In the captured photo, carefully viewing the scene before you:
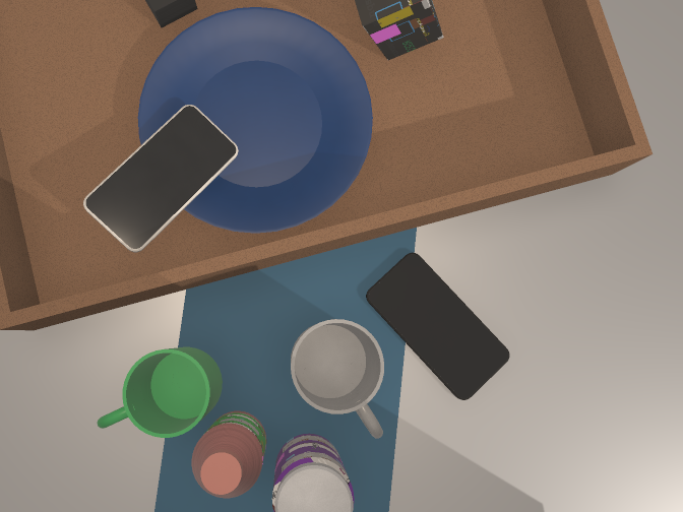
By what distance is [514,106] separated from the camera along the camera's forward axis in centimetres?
66.9

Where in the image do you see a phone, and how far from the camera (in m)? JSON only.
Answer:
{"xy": [437, 326], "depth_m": 0.628}

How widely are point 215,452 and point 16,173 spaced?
0.358 meters

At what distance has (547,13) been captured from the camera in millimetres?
683

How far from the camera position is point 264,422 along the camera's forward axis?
24.04 inches

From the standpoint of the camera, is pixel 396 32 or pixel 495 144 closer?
pixel 396 32

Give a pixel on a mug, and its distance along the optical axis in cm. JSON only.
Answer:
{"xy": [169, 392], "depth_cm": 60.3}

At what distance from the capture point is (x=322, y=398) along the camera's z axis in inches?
23.69

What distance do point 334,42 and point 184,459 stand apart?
435 mm

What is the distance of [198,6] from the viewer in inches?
25.78

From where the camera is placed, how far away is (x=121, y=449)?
597mm

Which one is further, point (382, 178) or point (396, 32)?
point (382, 178)

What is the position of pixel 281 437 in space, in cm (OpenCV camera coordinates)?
(-5.8, 17.4, 61.0)

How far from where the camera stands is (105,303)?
0.552 m

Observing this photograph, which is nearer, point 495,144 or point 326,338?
point 326,338

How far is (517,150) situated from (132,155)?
0.384 metres

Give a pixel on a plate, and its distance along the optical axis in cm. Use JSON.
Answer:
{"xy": [267, 113], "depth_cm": 64.3}

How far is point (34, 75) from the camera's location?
2.073ft

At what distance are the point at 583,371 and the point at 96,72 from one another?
57.4 centimetres

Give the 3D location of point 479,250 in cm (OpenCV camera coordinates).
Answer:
(13.8, -0.6, 65.0)
